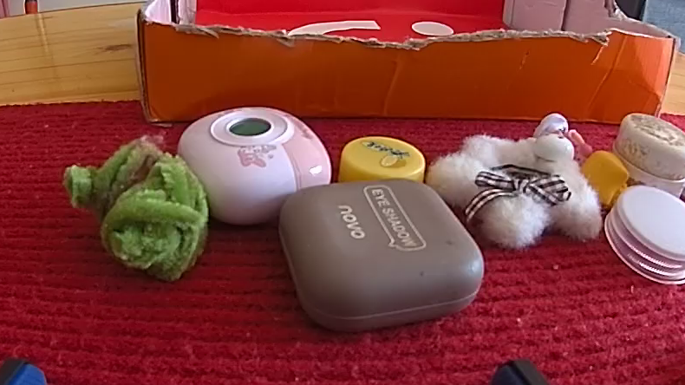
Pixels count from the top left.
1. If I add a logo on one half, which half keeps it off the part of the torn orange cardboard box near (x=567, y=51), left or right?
left
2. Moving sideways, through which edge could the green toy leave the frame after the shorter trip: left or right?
left
